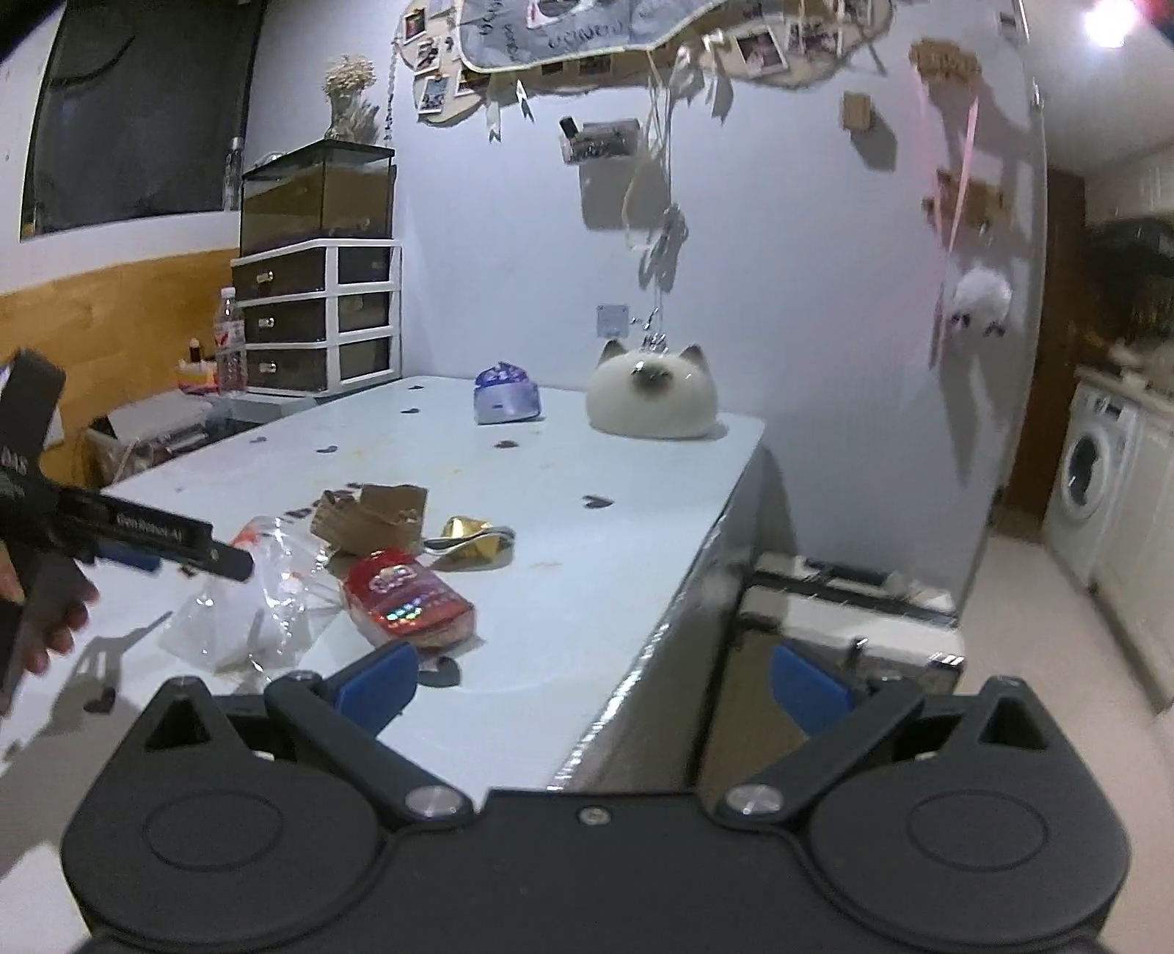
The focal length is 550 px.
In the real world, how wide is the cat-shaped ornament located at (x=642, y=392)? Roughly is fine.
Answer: 4 inches
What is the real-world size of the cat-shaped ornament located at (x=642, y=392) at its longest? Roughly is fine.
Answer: 7 inches
